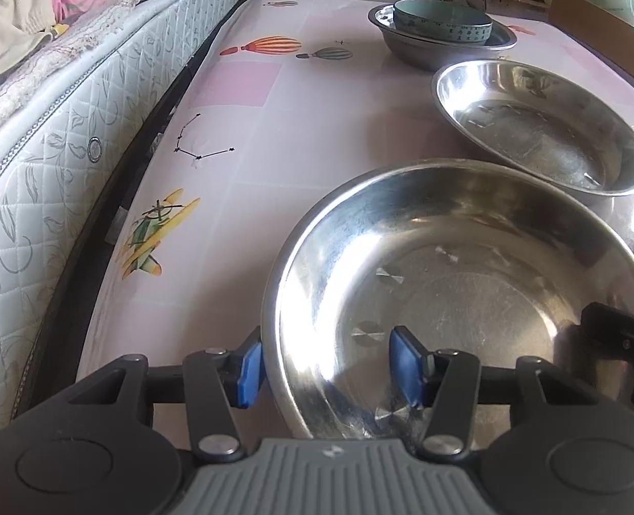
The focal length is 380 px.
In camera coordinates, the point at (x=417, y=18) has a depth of 320 mm.
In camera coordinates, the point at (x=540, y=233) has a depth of 183 mm.
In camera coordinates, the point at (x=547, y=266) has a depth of 179 mm.
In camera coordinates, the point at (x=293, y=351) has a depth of 141 mm.
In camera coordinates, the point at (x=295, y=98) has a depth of 318 mm.
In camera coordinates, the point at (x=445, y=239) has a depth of 193 mm.
